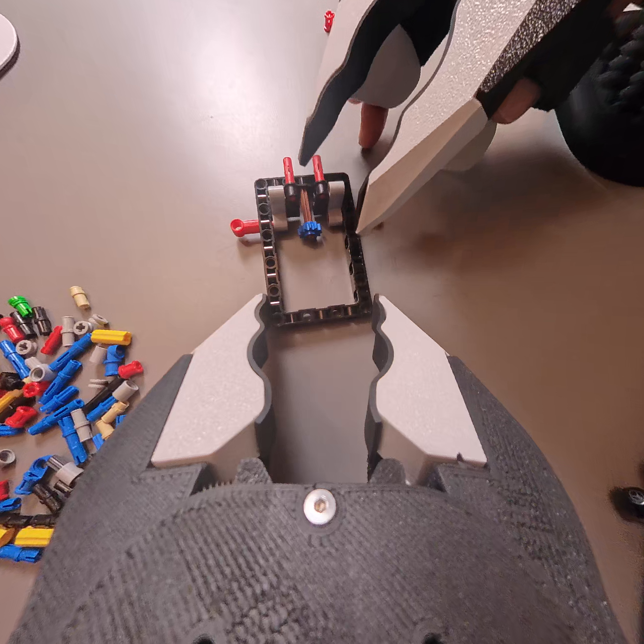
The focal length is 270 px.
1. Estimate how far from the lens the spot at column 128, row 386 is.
Depth: 13.6 centimeters.
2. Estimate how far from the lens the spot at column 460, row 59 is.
Depth: 9.1 centimeters.
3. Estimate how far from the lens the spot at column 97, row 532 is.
Depth: 5.0 centimeters.
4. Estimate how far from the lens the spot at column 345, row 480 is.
Depth: 13.8 centimeters.
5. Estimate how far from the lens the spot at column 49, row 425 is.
Depth: 13.3 centimeters.
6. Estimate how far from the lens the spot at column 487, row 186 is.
Depth: 17.6 centimeters.
